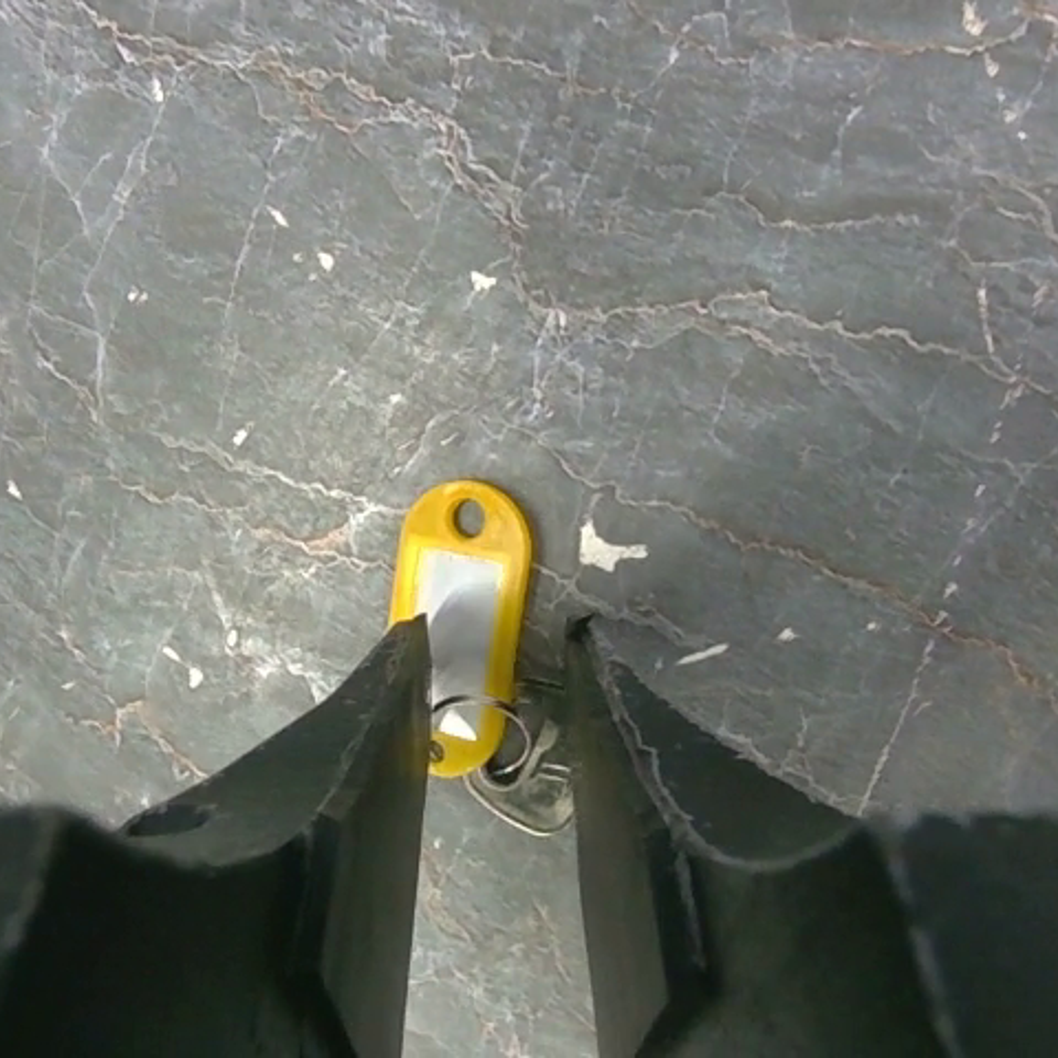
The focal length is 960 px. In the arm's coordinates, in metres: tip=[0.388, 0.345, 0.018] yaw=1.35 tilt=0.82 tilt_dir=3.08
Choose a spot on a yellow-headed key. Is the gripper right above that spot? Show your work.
Yellow-headed key: at (463, 578)
Going straight down, the gripper lands at: (498, 637)
Offset right in the image ≈ -0.005 m
Offset up in the image ≈ 0.010 m
Image right, in the arm's axes = (cos(yaw), sin(yaw)) = (cos(1.35), sin(1.35)) = (0.219, 0.976)
Image up, in the arm's axes = (-sin(yaw), cos(yaw)) = (-0.976, 0.219)
Move = offset right * image right + offset up * image up = -0.005 * (0.219, 0.976) + 0.010 * (-0.976, 0.219) = (-0.011, -0.003) m
Target = tip + move = (0.388, 0.345) + (-0.011, -0.003) = (0.377, 0.342) m
Length of the move = sqrt((-0.011)^2 + (-0.003)^2) = 0.011 m
Lined up (within 0.02 m)? 0.011 < 0.02, so yes
